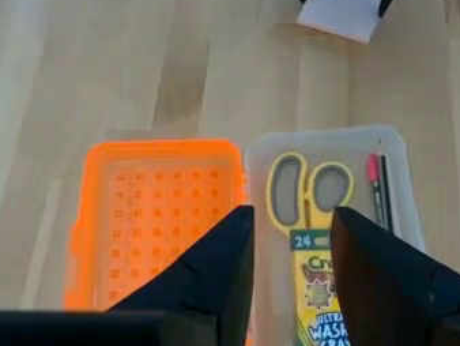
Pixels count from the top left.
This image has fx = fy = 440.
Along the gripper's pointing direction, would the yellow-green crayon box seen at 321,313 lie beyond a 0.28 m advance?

No

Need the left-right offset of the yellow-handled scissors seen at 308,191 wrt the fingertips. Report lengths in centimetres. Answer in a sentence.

The side-to-side move that centers the gripper on the yellow-handled scissors seen at 308,191 is 3.5 cm to the right.

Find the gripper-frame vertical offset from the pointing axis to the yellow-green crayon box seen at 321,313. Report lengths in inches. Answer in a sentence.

In the end effector's frame, the vertical correction needed to align with the yellow-green crayon box seen at 321,313 is 6.3 in down.

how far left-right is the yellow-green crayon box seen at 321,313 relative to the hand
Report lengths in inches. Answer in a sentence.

The left-right offset of the yellow-green crayon box seen at 321,313 with respect to the end effector is 1.5 in to the right.

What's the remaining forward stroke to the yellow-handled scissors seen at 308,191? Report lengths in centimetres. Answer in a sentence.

Looking down the gripper's axis, the fingertips are behind the yellow-handled scissors seen at 308,191 by 24.8 cm.

